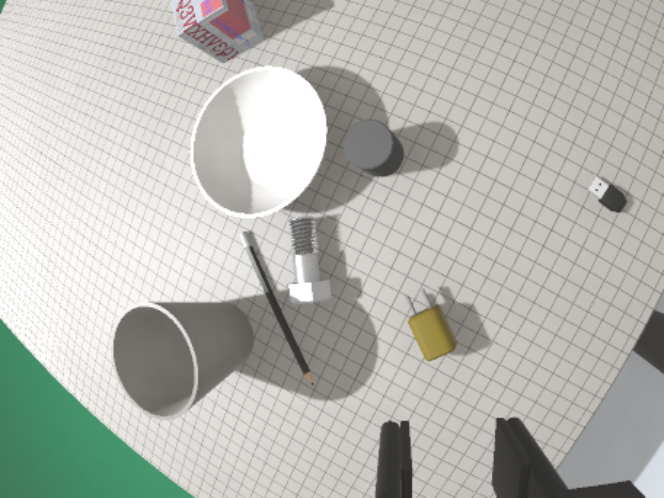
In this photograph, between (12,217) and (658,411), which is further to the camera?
(12,217)

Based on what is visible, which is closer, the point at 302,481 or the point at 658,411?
the point at 302,481

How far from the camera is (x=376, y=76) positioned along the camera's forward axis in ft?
1.12

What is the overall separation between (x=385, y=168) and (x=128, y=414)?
0.38 m

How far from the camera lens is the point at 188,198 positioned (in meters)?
0.40

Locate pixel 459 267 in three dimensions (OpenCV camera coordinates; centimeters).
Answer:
(9.5, 1.3, 32.2)

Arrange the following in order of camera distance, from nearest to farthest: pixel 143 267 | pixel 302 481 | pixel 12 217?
pixel 302 481
pixel 143 267
pixel 12 217

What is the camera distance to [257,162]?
37.2 cm

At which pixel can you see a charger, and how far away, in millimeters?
[431,329], 302 millimeters

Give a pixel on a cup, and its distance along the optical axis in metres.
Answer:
(166,356), 0.356 metres

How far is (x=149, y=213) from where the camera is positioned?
1.371 ft

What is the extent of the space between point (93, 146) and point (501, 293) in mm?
443

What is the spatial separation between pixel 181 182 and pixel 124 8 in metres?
0.25

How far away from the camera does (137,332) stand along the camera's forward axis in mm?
327

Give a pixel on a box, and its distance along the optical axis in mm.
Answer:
[213, 3], 310 mm

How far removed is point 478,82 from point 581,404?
264mm

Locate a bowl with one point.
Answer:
(258, 141)

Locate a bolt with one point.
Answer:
(306, 265)

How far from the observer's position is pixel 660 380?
0.48 m

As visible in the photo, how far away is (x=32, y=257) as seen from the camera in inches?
19.34

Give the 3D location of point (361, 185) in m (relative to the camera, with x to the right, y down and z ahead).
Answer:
(0.023, -0.050, 0.346)

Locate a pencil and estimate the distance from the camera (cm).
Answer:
(275, 306), 36.5 cm

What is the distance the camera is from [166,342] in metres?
0.36
